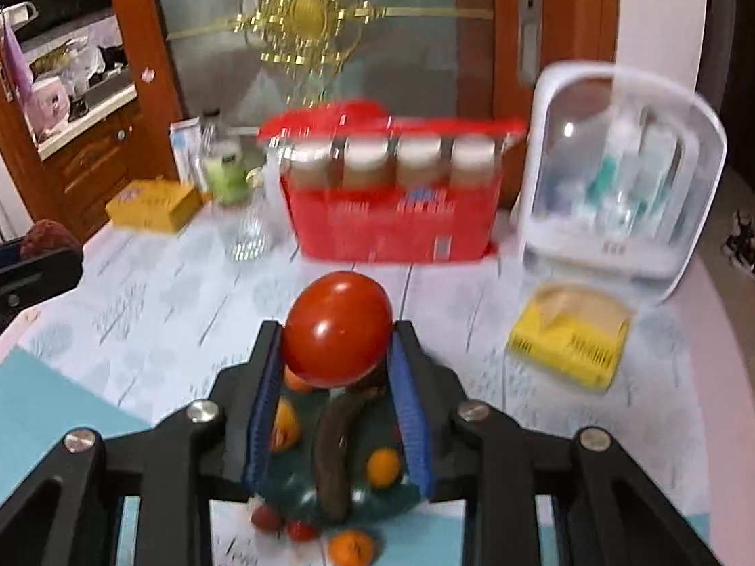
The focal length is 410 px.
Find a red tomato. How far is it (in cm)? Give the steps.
Pixel: (338, 328)
Edges: (329, 388), (347, 271)
Size in pixels = sqrt((347 - 329)**2 + (388 - 271)**2) = 118 px
Actual size ~ 3.4 cm
Distance = focal length * actual size / size in pixels = 410 * 3.4 / 118 = 11.8 cm
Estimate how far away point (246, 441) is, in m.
0.074
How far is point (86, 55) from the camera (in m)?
1.485
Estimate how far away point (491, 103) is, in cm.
62.1
